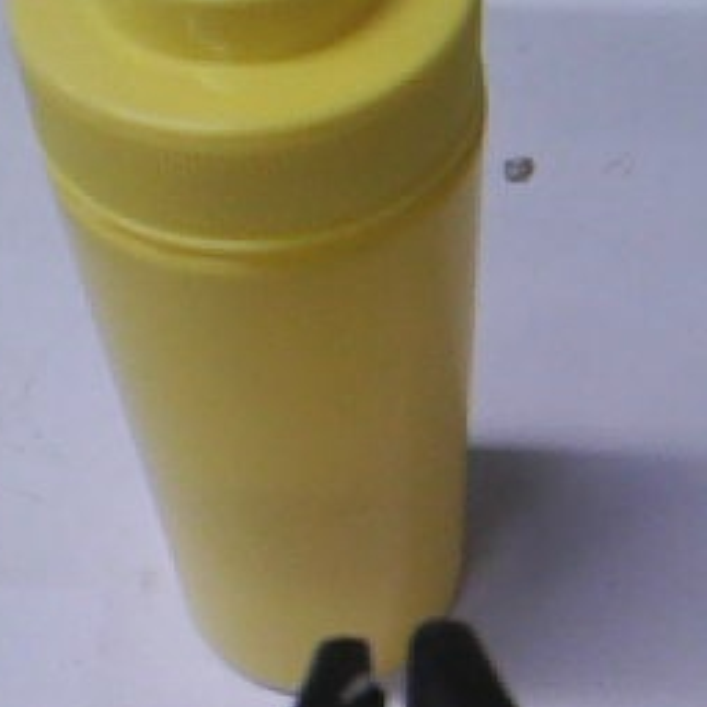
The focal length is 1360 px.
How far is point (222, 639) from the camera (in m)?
0.277
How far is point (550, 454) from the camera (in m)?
0.320
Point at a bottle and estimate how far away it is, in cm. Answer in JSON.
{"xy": [244, 1], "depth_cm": 15.1}
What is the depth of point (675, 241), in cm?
35.7
